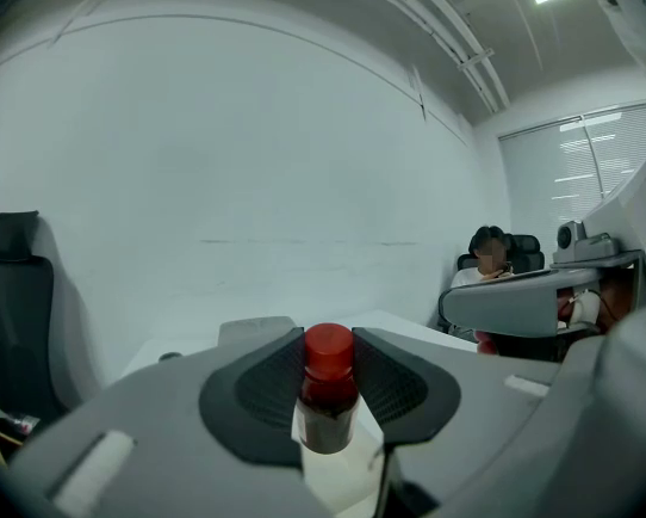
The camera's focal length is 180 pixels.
How far does the red cap at (329, 350) lie from the point of view of this shot in m? Just the number.
0.108
I'd like the distance from the camera to the point at (376, 195). (Unit: m) Just the number.
0.781
Next: the point at (308, 187) or the point at (465, 345), which is closer to the camera?
point at (465, 345)
Give me the direct distance from the red cap at (329, 350) to the point at (465, 345). (Unit: m) Just the number.
0.552
